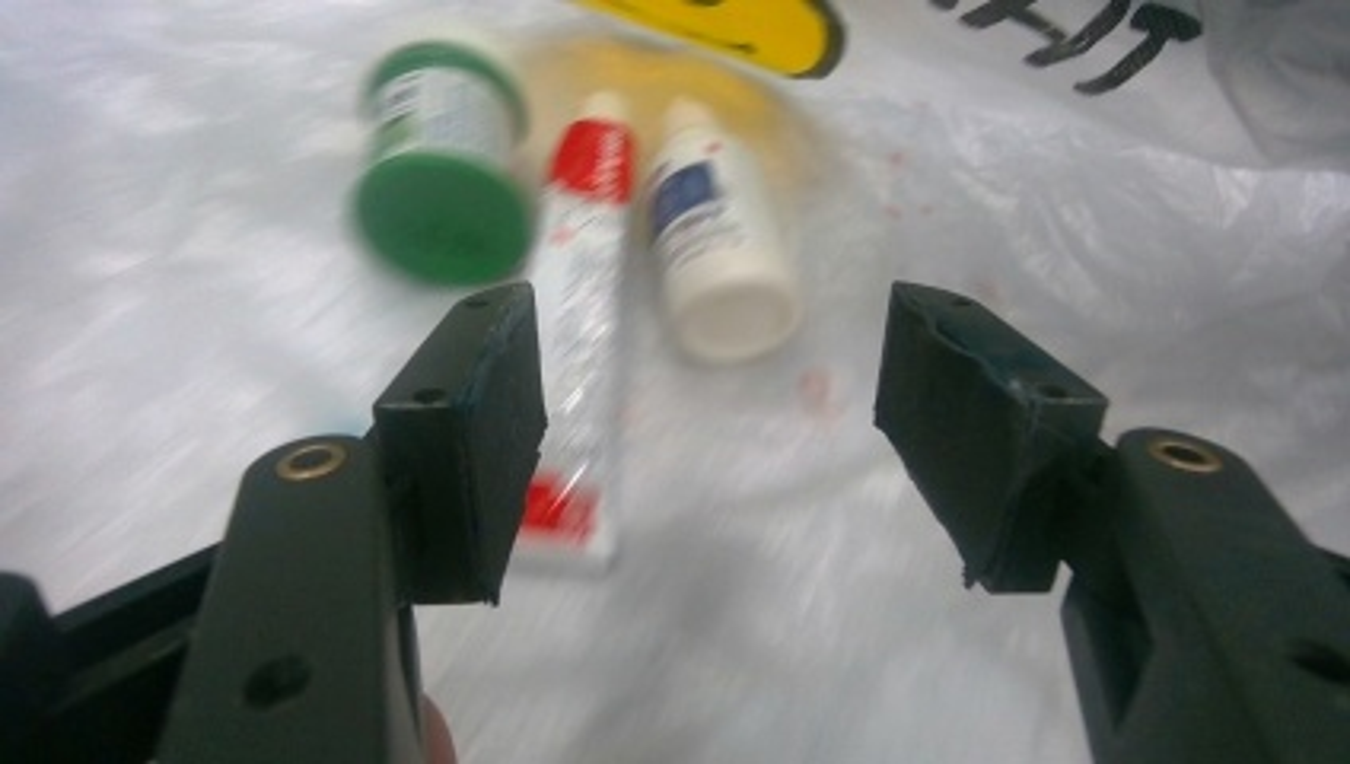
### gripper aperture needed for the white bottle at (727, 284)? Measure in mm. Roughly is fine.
I'd put it at 32 mm.

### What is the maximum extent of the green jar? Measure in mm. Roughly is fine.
Approximately 57 mm.

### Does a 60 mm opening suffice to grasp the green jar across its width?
Yes.

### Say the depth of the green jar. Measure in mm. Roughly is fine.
Maybe 153 mm.

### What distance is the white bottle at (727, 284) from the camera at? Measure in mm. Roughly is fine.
165 mm, roughly.

